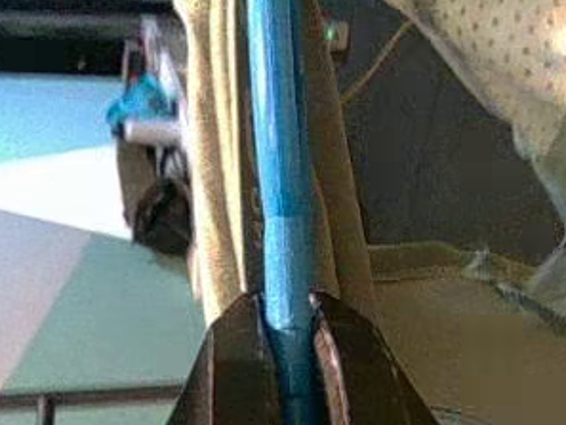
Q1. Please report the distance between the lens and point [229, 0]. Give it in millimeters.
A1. The camera is 124 mm from point [229, 0].

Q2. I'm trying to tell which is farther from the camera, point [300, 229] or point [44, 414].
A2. That would be point [44, 414].

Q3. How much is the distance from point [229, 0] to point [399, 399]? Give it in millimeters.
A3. About 73 mm.

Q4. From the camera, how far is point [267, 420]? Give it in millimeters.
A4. 75 mm or so.

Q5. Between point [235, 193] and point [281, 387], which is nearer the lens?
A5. Pretty sure it's point [281, 387].

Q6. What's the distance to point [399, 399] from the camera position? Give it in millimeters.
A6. 80 mm from the camera.

